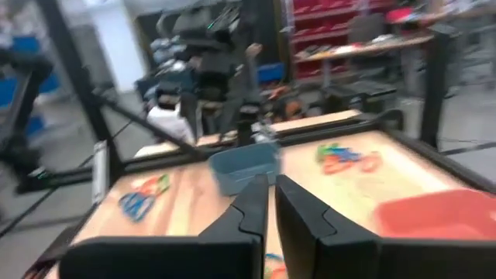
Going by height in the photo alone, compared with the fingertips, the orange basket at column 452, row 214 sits lower.
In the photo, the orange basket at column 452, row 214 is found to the right of the gripper.
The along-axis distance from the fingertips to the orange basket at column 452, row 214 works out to 19.8 centimetres.
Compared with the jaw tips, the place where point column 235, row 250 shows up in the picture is lower.
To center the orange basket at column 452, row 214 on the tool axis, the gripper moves 27.7 centimetres right and 16.6 centimetres down.
